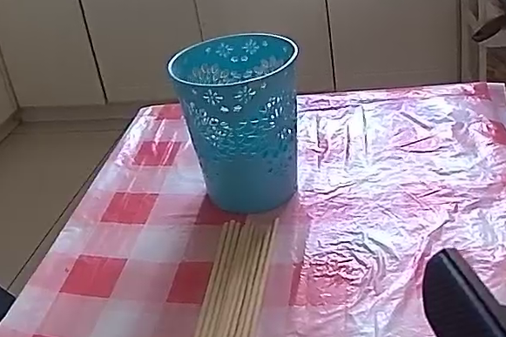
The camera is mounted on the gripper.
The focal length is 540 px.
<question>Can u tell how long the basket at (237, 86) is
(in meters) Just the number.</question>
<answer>0.196</answer>
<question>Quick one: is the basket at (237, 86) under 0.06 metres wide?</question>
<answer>no</answer>
